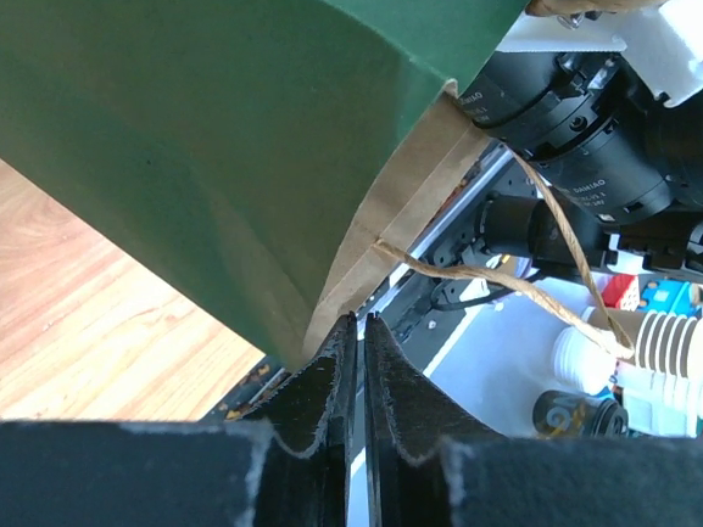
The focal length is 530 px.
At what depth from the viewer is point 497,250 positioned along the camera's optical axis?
0.544 m

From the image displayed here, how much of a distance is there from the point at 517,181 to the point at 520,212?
0.259ft

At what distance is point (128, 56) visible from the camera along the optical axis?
112 millimetres

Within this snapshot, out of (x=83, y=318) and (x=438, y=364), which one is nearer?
(x=83, y=318)

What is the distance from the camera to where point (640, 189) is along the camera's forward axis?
19.2 centimetres

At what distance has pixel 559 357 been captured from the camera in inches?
28.97

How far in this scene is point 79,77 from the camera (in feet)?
0.409

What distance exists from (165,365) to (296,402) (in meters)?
0.280

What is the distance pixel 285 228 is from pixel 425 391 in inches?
1.99

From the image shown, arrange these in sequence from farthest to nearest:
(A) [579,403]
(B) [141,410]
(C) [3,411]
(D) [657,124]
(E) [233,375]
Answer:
(A) [579,403]
(E) [233,375]
(B) [141,410]
(C) [3,411]
(D) [657,124]

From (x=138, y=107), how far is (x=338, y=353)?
0.072 meters

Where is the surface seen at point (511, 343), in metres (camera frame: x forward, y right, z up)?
(0.662, 0.203, -0.102)

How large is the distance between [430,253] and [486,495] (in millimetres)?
478

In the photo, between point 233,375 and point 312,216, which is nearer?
point 312,216

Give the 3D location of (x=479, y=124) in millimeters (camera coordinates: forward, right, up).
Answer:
(194, 48, 51)

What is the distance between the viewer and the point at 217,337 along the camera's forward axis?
1.191 ft

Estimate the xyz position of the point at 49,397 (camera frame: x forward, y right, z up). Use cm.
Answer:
(29.4, -16.7, -7.4)

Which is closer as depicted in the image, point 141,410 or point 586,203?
point 586,203

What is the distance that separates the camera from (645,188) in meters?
0.191

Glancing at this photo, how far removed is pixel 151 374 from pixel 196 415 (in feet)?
0.157

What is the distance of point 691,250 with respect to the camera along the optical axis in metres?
0.211

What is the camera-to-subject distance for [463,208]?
0.527 m

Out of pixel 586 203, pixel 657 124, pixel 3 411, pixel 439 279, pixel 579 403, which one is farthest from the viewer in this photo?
pixel 579 403
